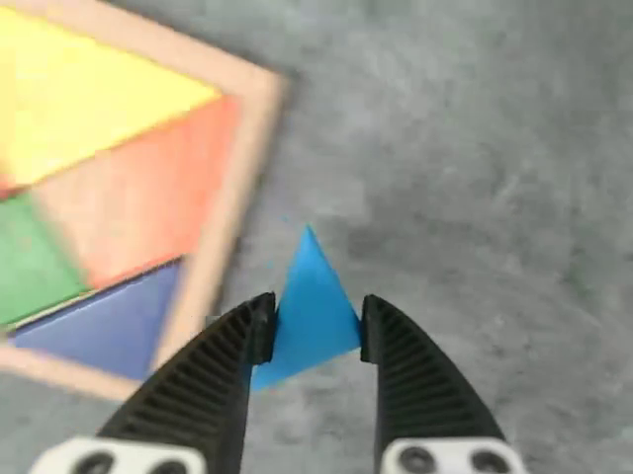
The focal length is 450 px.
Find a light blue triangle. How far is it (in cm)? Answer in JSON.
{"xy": [311, 287], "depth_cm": 11.7}
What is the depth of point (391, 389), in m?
0.092
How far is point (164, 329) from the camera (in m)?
0.149
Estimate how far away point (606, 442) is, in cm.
17.8
